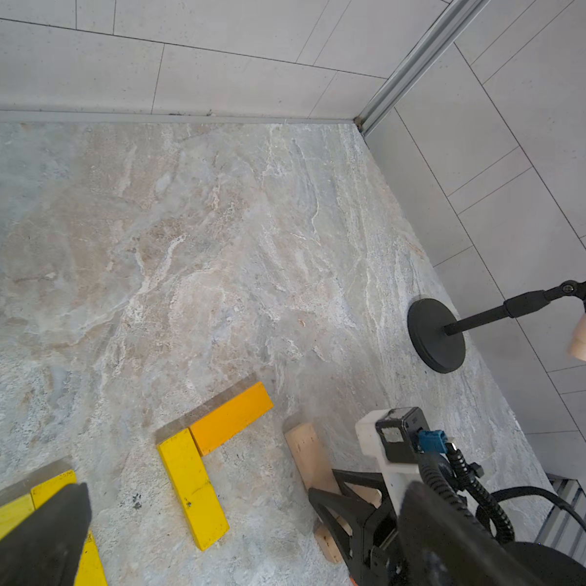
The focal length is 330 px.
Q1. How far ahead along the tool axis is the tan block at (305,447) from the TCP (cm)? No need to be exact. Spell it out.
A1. Eighteen centimetres

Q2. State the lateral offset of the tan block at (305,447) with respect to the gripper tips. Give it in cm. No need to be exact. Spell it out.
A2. Right by six centimetres

